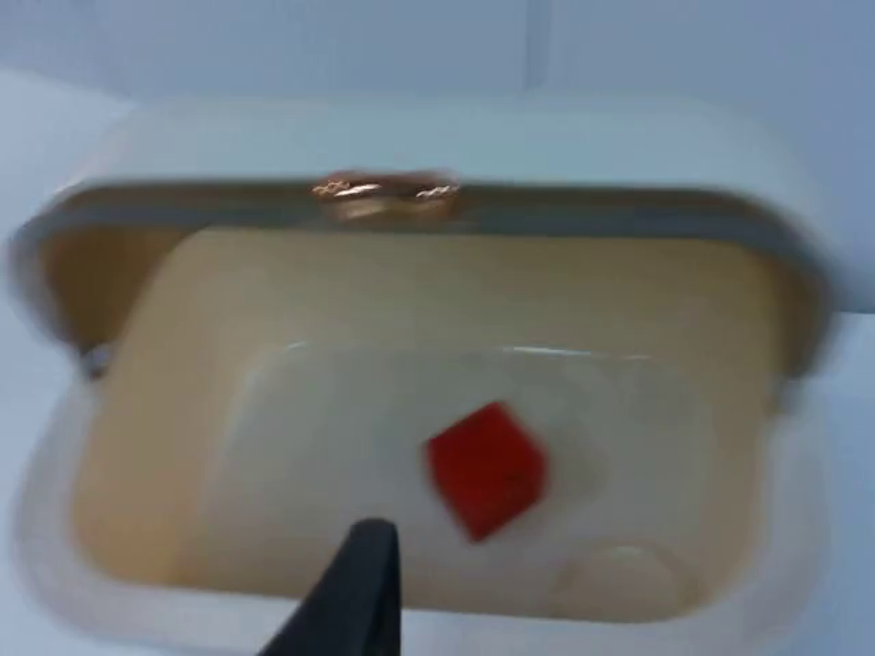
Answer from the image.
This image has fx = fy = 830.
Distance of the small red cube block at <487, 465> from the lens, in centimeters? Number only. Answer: 47
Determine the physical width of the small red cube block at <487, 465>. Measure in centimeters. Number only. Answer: 6
